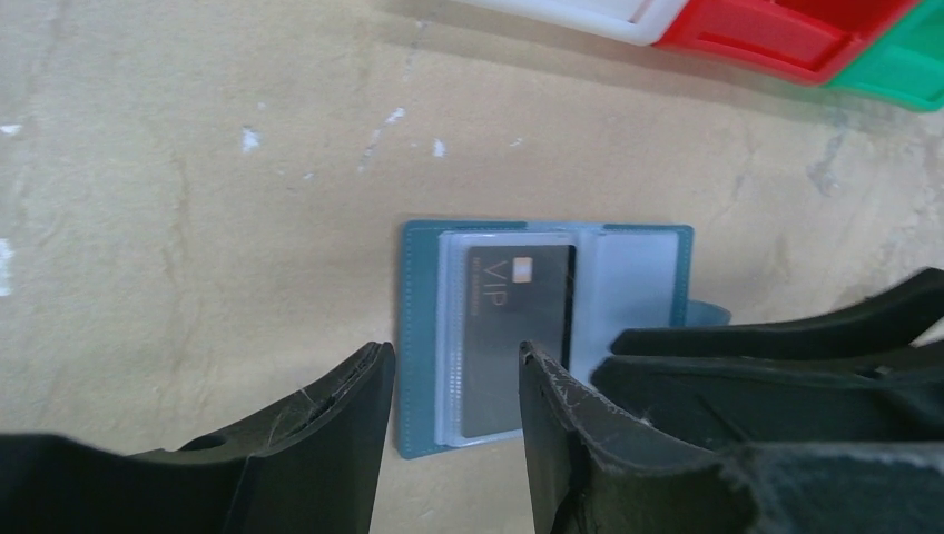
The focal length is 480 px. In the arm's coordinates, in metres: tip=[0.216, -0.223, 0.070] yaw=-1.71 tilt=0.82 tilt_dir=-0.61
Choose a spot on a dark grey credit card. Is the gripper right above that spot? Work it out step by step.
Dark grey credit card: pixel (519, 277)
Where the gripper would land: (402, 318)
Offset right in the picture ≈ 0.049 m
Offset up in the picture ≈ 0.015 m
Picture right, in the arm's axes = (cos(yaw), sin(yaw)) = (cos(-1.71), sin(-1.71)) = (-0.139, -0.990)
Picture up, in the arm's axes = (-sin(yaw), cos(yaw)) = (0.990, -0.139)
Move = offset right * picture right + offset up * picture up = 0.049 * (-0.139, -0.990) + 0.015 * (0.990, -0.139) = (0.008, -0.051) m
Target = tip + move = (0.216, -0.223) + (0.008, -0.051) = (0.224, -0.274) m
Length of the move = sqrt(0.008^2 + (-0.051)^2) = 0.052 m
Lined up (within 0.02 m)? 0.052 >= 0.02, so no
